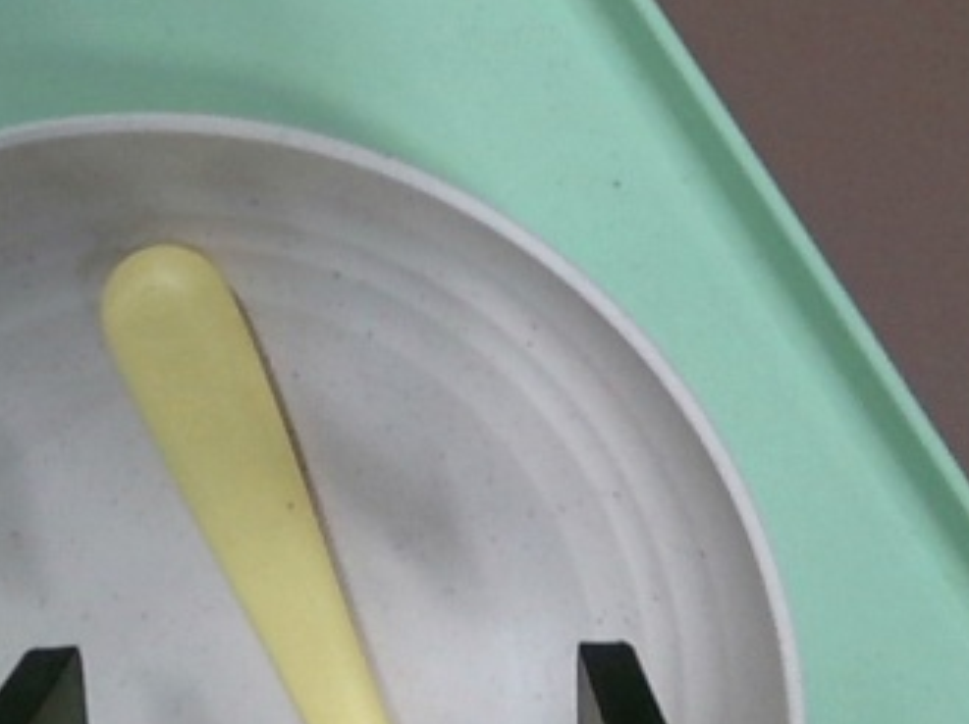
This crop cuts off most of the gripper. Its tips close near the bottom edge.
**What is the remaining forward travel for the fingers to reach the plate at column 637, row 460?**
About 30 millimeters.

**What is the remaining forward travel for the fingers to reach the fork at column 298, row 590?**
About 26 millimeters.

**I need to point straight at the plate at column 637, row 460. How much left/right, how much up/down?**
50 millimeters to the right; 27 millimeters up.

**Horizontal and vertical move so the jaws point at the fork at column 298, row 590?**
7 millimeters to the left; 6 millimeters up.

